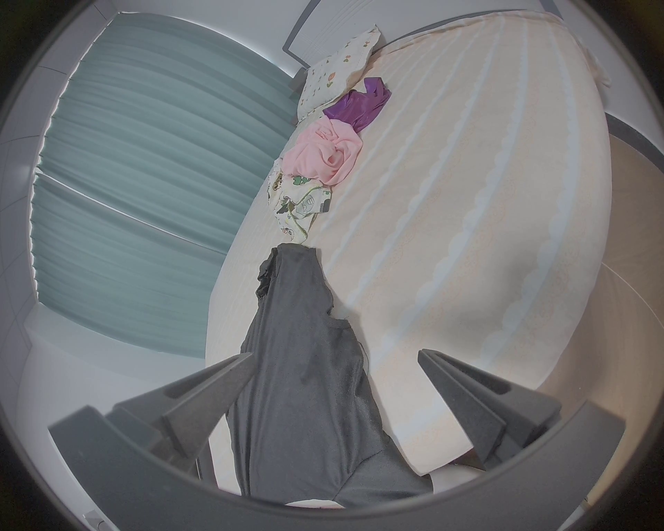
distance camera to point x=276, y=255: 43 centimeters
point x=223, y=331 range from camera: 67 centimeters
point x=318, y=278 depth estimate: 28 centimeters
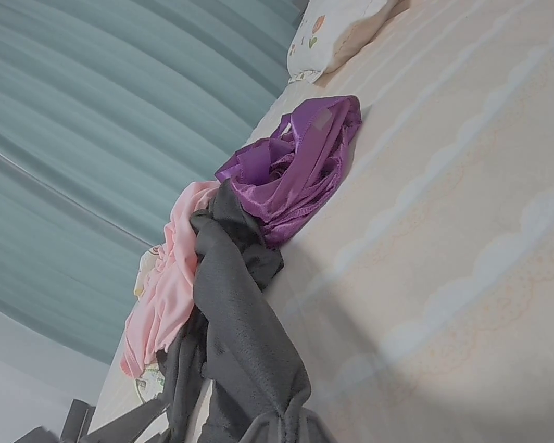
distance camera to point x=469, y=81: 17 centimeters
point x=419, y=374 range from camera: 9 centimeters
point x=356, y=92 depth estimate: 35 centimeters
